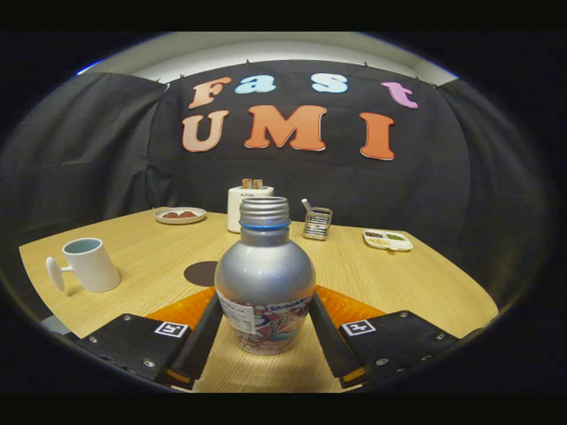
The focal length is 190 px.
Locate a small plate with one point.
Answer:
(179, 215)

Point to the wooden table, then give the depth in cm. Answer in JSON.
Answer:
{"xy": [396, 283], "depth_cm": 32.0}

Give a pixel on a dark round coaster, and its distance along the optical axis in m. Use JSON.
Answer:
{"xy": [200, 273], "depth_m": 0.309}

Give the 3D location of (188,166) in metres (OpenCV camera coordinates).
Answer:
(-0.548, -0.315, 1.004)

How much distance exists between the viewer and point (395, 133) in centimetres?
74.5

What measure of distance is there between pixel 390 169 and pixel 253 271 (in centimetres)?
91.7

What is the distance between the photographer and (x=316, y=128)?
0.818 m

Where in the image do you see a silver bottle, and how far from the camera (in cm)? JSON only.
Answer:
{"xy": [263, 271], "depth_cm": 10.1}

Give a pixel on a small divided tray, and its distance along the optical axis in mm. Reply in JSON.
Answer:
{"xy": [388, 239], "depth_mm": 568}

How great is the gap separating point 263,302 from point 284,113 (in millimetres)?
949

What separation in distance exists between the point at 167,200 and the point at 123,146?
1.608 ft

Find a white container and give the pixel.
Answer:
(235, 211)

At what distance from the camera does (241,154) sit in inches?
36.13

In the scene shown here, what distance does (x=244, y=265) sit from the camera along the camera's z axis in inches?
4.07

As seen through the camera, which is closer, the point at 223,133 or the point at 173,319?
the point at 173,319

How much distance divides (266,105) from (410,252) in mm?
941

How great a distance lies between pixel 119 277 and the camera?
0.219 m

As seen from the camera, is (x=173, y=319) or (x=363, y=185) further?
(x=363, y=185)

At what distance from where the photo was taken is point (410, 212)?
826mm

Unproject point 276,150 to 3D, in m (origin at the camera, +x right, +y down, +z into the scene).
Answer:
(-0.029, -0.338, 0.881)

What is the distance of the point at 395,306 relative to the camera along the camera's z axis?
244 mm

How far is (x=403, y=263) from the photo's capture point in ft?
1.368
